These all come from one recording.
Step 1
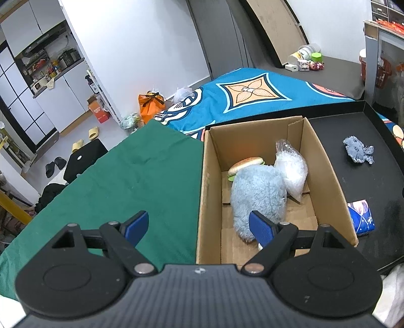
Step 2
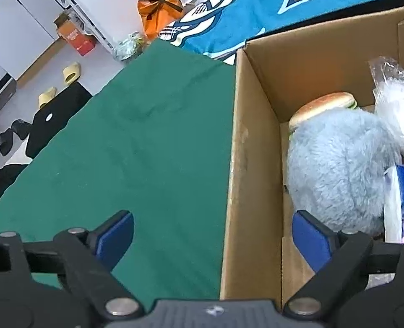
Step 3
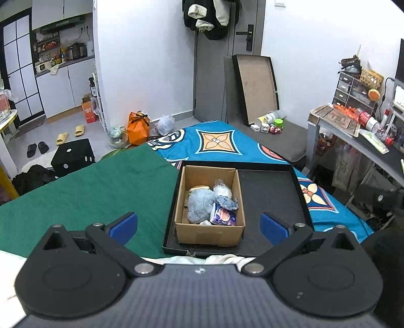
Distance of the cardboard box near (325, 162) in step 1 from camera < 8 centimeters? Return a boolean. false
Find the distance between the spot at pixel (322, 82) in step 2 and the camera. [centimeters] about 23.6 centimeters
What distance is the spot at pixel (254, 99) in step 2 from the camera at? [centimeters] about 22.6 centimeters
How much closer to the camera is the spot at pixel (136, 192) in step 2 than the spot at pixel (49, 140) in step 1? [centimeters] 187.4 centimeters
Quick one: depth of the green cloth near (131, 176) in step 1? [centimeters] about 42.8 centimeters
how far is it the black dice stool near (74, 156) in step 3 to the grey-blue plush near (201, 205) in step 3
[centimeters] about 107.4 centimeters
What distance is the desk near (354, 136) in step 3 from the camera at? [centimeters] about 47.1 centimeters
